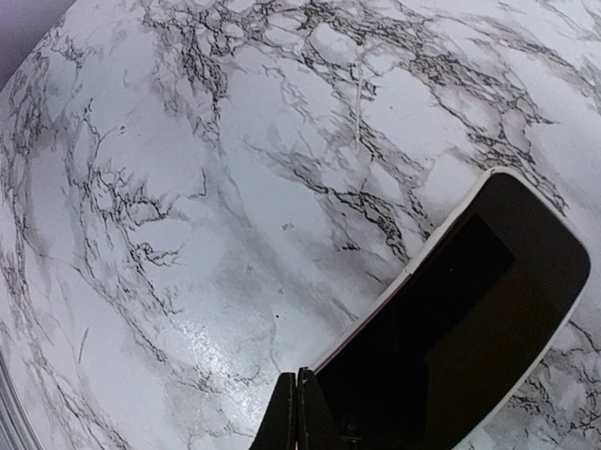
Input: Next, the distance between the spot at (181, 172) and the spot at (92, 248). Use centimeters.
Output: 8.3cm
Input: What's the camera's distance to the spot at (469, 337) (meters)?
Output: About 0.115m.
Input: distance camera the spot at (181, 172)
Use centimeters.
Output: Roughly 18.0cm.
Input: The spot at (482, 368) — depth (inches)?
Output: 4.3in, roughly.
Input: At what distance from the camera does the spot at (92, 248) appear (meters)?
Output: Estimated at 0.187m.
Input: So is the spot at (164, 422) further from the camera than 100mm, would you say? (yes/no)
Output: Yes.
